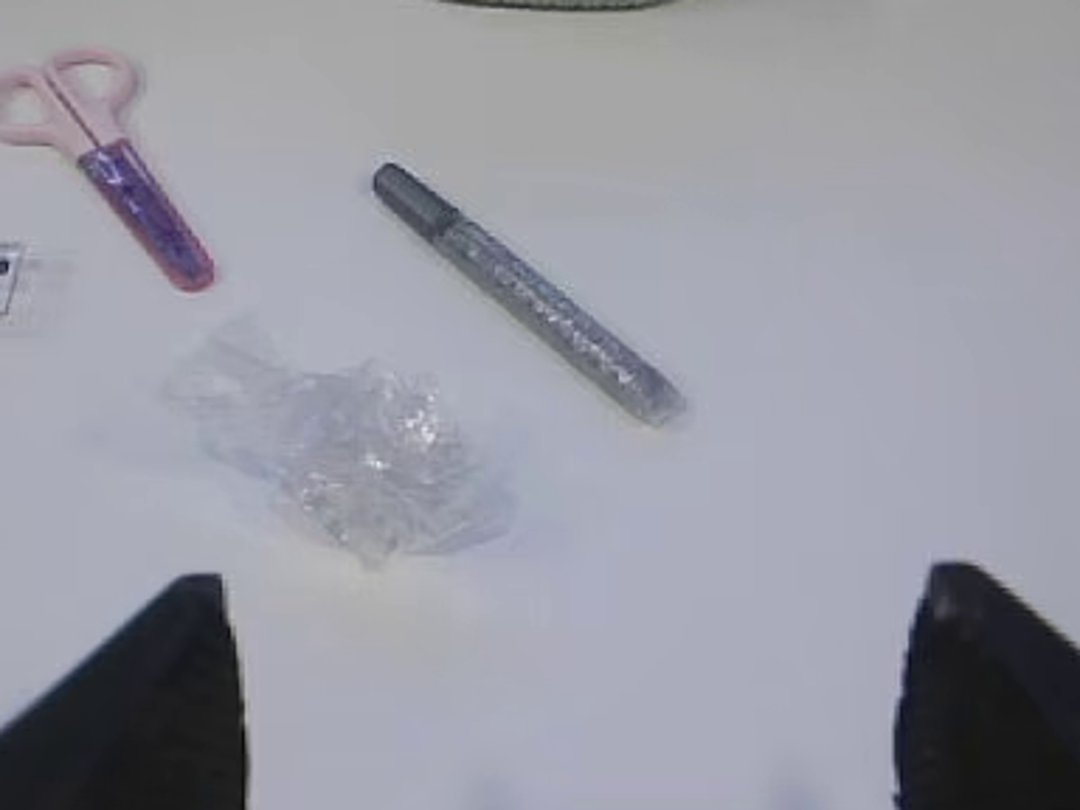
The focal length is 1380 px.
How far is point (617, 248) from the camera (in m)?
0.45
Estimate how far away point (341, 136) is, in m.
0.48
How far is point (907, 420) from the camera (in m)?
0.41
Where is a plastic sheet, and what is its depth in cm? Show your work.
Position in the image: (344, 440)
Endpoints: (293, 513), (395, 375)
Size in pixels = √((395 - 293)² + (513 - 375)²) = 172 px
True size ≈ 5.1 cm
Depth = focal length × true size / size in pixels = 1380 × 5.1 / 172 = 40.9 cm
